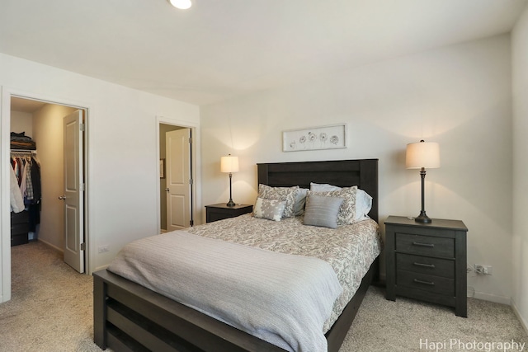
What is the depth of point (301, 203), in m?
3.066
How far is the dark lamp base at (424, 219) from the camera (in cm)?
242.0
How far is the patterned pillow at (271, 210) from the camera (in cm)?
293.8
